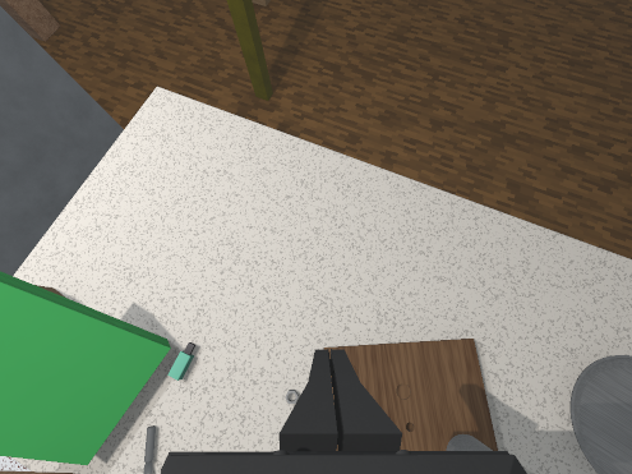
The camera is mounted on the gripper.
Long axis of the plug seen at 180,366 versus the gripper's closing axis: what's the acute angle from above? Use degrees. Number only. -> 66
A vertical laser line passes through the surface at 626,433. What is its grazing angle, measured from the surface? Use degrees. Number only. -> 90
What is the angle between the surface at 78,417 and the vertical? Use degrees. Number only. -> 44
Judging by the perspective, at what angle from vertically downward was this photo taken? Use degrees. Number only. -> 19
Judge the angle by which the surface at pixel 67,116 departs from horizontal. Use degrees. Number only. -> 90
